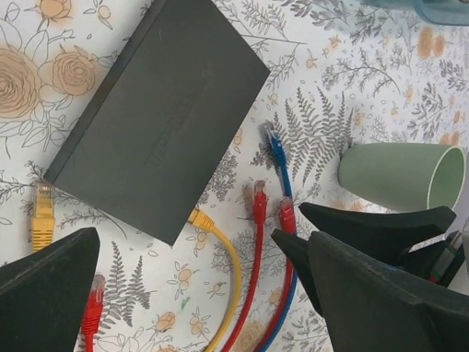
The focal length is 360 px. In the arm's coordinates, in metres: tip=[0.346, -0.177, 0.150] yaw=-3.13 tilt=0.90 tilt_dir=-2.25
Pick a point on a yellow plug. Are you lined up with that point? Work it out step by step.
Yellow plug: pixel (43, 219)
Where the gripper would land, going straight down: (103, 194)
Offset right in the image ~ -0.033 m
Offset up in the image ~ -0.014 m
Image right, in the arm's axes = (cos(yaw), sin(yaw)) = (cos(-3.13), sin(-3.13)) = (-1.000, -0.012)
Image up, in the arm's axes = (-sin(yaw), cos(yaw)) = (0.012, -1.000)
Move = offset right * image right + offset up * image up = -0.033 * (-1.000, -0.012) + (-0.014) * (0.012, -1.000) = (0.033, 0.014) m
Goal = tip + move = (0.346, -0.177) + (0.033, 0.014) = (0.379, -0.163) m
Length of the move = sqrt(0.033**2 + 0.014**2) = 0.036 m
Lined up (within 0.02 m)? 0.036 >= 0.02, so no
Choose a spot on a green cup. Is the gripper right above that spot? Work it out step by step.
Green cup: pixel (406, 177)
Where the gripper would land, going straight down: (103, 194)
Offset right in the image ~ 0.270 m
Offset up in the image ~ -0.009 m (measured in the arm's xy plane; from this camera angle, the point appears above the landing spot)
Image right, in the arm's axes = (cos(yaw), sin(yaw)) = (cos(-3.13), sin(-3.13)) = (-1.000, -0.012)
Image up, in the arm's axes = (-sin(yaw), cos(yaw)) = (0.012, -1.000)
Move = offset right * image right + offset up * image up = 0.270 * (-1.000, -0.012) + (-0.009) * (0.012, -1.000) = (-0.270, 0.006) m
Goal = tip + move = (0.346, -0.177) + (-0.270, 0.006) = (0.076, -0.171) m
Length of the move = sqrt((-0.270)**2 + 0.006**2) = 0.270 m
Lined up (within 0.02 m)? 0.270 >= 0.02, so no
